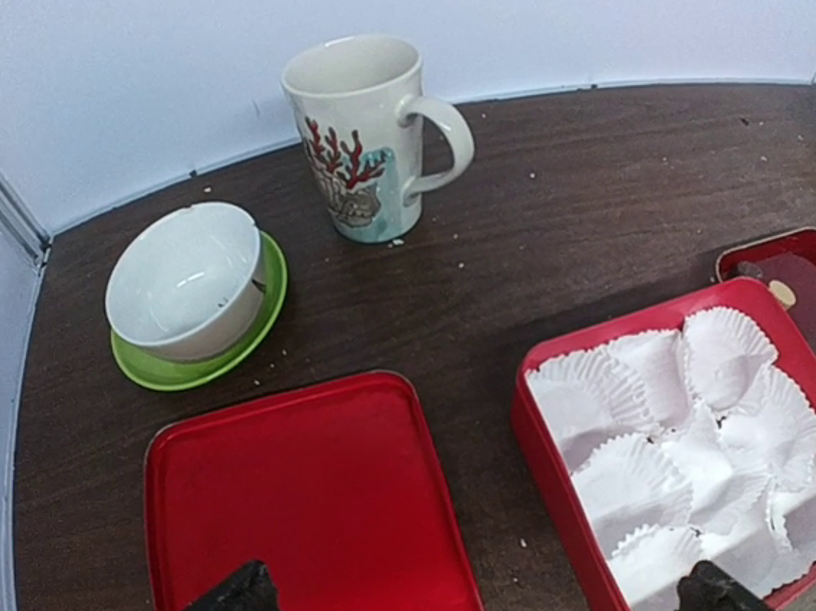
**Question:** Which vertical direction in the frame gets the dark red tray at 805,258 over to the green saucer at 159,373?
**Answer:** Down

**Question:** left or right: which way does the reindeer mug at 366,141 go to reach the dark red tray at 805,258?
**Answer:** Right

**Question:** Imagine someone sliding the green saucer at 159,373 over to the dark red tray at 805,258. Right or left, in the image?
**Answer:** Right

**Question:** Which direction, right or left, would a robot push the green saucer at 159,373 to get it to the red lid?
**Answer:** Right

